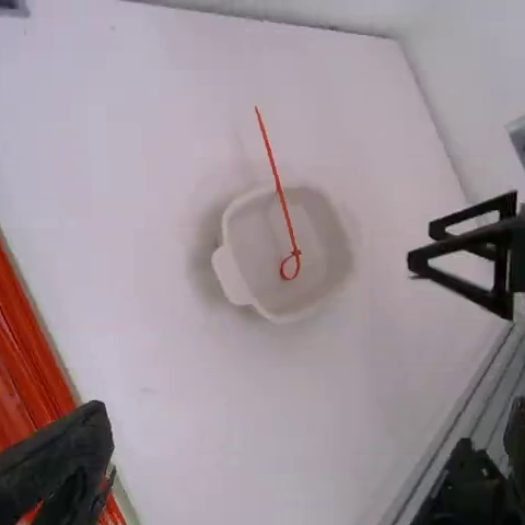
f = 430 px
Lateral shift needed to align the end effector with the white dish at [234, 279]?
7.1 centimetres left.
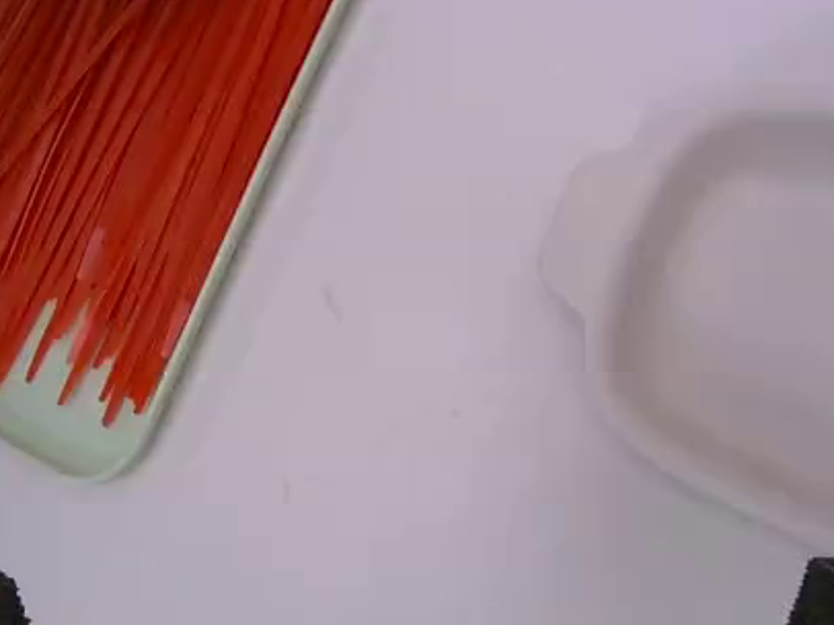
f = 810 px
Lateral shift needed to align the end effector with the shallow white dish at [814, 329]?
15.1 centimetres right.
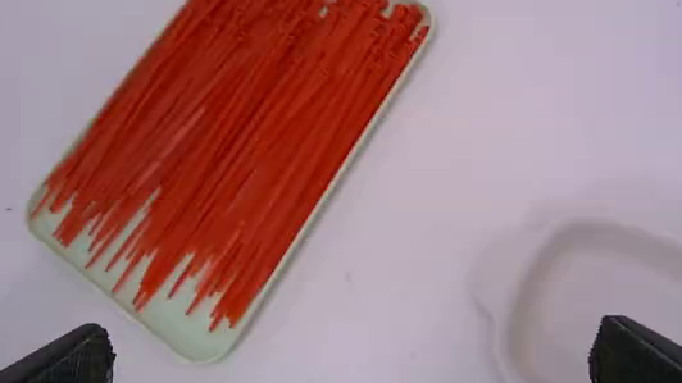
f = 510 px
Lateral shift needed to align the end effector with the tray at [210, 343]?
11.3 centimetres left.
